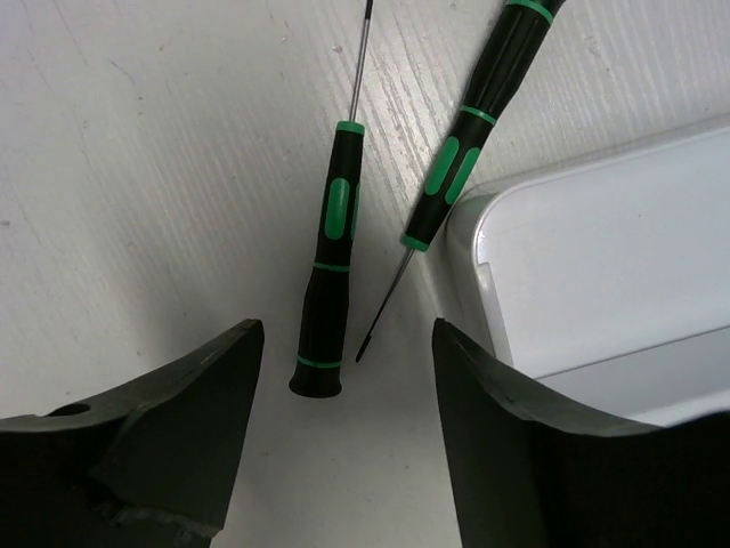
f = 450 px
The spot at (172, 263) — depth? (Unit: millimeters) It's 168mm away.
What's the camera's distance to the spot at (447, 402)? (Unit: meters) The spot at (447, 402) sits about 0.121m away.
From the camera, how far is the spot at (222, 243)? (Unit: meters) I'd say 0.167m.
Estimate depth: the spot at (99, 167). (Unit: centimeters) About 16.1cm.
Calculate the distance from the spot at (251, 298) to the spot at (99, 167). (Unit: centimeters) Close to 7.2cm.
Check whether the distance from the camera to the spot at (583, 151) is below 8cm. No
